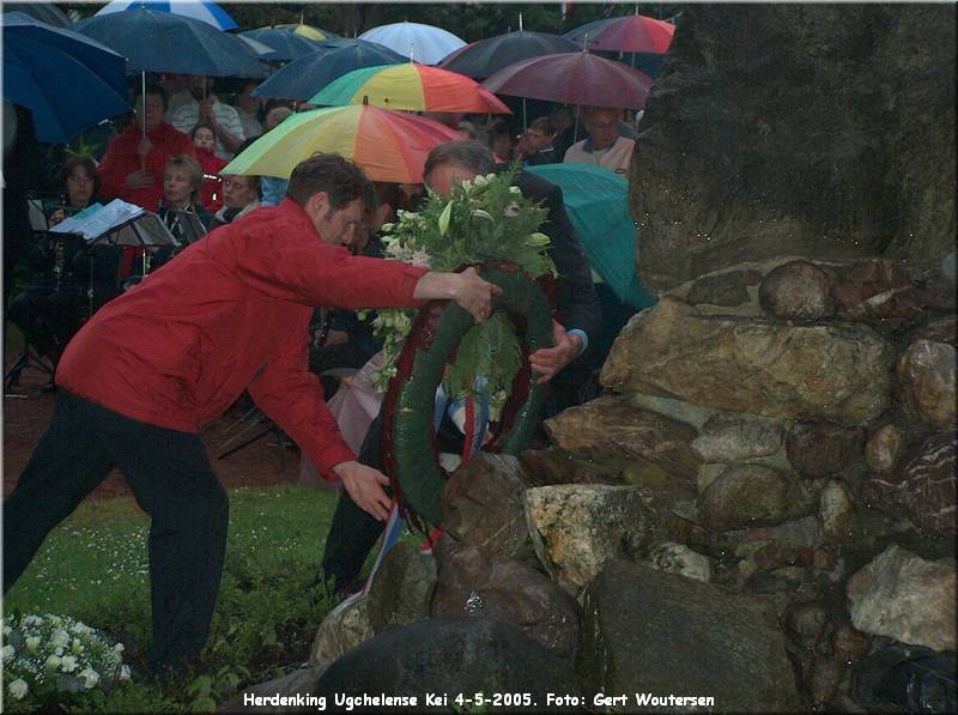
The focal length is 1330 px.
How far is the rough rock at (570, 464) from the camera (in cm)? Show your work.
Opposite edges: (526, 477), (620, 474)
True size ≈ 34.5 cm
Size in the image = √((620 − 526)² + (477 − 474)²) = 94 px
Depth = focal length × true size ÷ size in the image = 1330 × 34.5 ÷ 94 = 488.1 cm
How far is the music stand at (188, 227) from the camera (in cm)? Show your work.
Opposite edges: (177, 210), (190, 244)
True size ≈ 27.9 cm
Size in the image = √((190 − 177)² + (244 − 210)²) = 36 px
Depth = focal length × true size ÷ size in the image = 1330 × 27.9 ÷ 36 = 1030.8 cm
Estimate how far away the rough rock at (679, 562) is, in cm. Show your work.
Opposite edges: (648, 553), (711, 571)
True size ≈ 22.1 cm
Size in the image = √((711 − 648)² + (571 − 553)²) = 66 px
Depth = focal length × true size ÷ size in the image = 1330 × 22.1 ÷ 66 = 445.3 cm
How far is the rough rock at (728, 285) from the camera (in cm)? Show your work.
Opposite edges: (689, 284), (758, 284)
True size ≈ 24.3 cm
Size in the image = 758 − 689 = 69 px
Depth = focal length × true size ÷ size in the image = 1330 × 24.3 ÷ 69 = 468.4 cm
